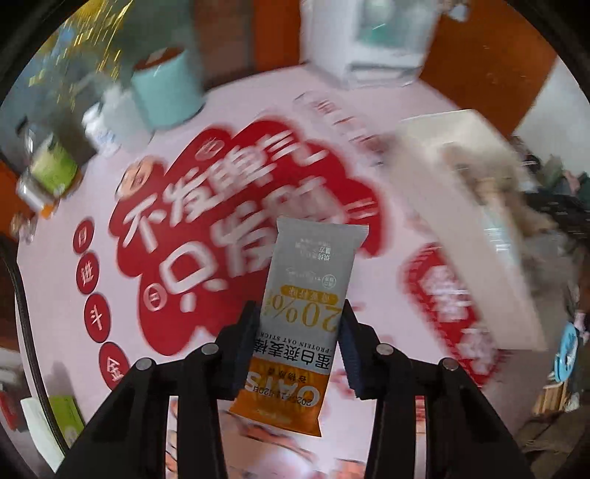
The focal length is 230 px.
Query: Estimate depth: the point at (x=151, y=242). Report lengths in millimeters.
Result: Close to 232 mm.
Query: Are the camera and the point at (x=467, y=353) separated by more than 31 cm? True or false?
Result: False
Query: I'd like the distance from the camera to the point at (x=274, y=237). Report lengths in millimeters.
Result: The point at (x=274, y=237) sits about 239 mm away.
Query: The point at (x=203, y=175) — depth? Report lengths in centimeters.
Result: Somewhere near 27.0 cm.
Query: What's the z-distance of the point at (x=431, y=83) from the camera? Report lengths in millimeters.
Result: 476 mm or so.
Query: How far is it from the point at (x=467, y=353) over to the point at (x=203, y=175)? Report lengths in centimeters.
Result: 40.1 cm
